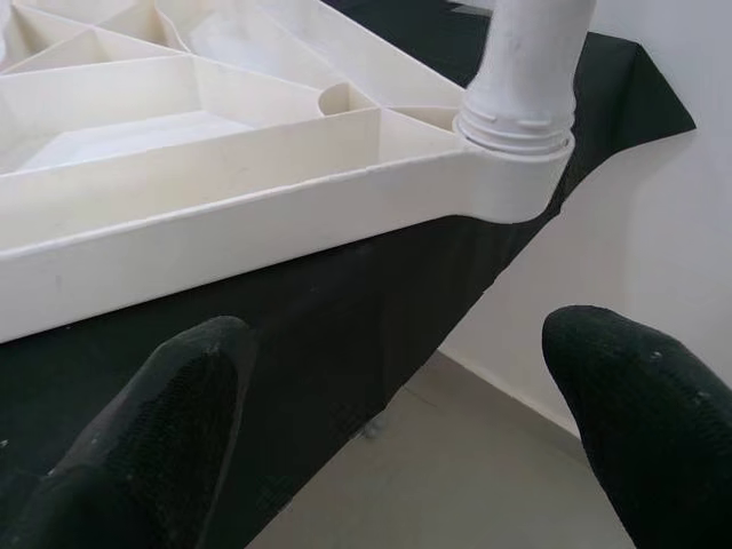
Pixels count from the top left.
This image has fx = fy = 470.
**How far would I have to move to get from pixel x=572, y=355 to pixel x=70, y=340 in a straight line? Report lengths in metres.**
~0.185 metres

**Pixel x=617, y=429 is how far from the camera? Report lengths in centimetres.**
~7.6 centimetres

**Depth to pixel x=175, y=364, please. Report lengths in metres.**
~0.073 metres

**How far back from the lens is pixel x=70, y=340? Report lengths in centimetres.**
~18.5 centimetres

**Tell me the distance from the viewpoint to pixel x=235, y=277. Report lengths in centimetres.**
~21.6 centimetres

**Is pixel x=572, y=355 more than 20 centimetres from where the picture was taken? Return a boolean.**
false

